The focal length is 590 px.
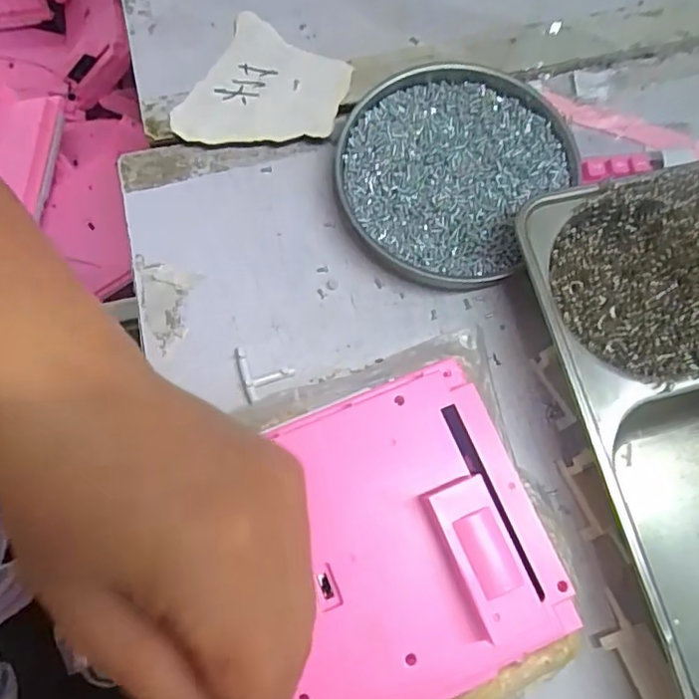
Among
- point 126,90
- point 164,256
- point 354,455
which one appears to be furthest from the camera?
point 126,90

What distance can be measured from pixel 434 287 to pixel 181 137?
0.578 feet

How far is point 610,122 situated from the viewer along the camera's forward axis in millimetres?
369

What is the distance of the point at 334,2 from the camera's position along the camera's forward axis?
1.262ft

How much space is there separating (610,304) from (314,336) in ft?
0.513

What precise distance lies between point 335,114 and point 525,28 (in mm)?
140

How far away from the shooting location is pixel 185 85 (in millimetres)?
361

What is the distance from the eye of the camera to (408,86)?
35.5 centimetres

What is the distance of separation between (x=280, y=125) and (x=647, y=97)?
0.235 meters

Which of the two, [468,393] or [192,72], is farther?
[192,72]

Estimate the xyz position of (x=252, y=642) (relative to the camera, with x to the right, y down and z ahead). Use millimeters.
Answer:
(-23, 71, 142)

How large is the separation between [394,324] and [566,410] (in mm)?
105

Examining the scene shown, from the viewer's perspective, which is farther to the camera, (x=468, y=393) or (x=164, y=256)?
(x=164, y=256)

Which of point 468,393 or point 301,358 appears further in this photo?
point 301,358

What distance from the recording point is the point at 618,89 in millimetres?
376

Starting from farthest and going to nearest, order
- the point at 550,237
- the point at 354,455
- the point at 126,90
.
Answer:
the point at 126,90 → the point at 550,237 → the point at 354,455

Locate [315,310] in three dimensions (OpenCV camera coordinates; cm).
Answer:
(-2.0, -2.2, 33.6)

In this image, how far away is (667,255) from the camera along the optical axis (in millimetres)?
293

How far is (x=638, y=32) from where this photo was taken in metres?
0.384

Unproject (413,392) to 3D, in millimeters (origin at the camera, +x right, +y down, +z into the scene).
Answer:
(29, 19, 264)

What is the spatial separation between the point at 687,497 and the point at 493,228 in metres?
0.177

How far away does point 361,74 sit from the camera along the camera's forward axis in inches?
14.44

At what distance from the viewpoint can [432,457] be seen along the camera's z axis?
0.258m
